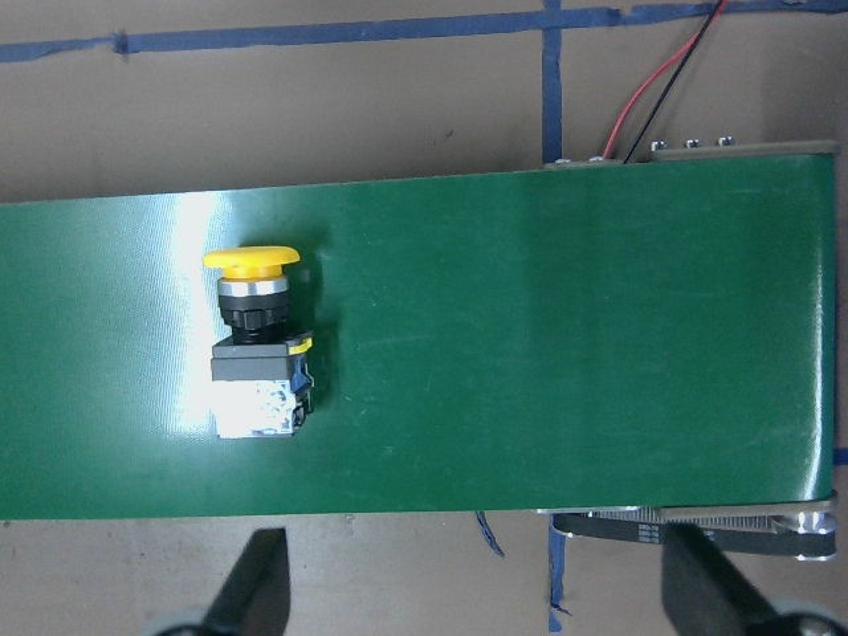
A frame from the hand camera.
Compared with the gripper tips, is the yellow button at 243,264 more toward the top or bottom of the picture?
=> top
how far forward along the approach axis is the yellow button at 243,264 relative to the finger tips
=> 4.1 inches
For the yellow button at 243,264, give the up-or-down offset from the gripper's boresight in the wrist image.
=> 2.7 inches up
